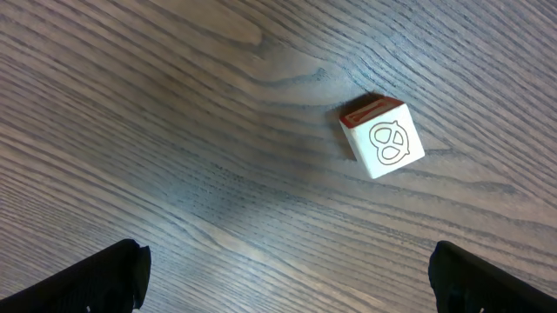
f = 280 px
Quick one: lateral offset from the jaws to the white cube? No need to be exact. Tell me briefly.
Estimate: 2 inches to the right.
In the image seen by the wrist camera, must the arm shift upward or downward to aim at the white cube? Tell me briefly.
Up, toward the white cube.
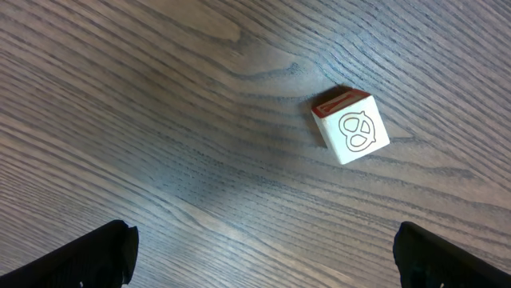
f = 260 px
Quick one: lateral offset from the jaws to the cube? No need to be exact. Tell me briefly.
Estimate: 2 inches to the right.
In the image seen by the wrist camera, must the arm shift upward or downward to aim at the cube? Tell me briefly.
Up, toward the cube.
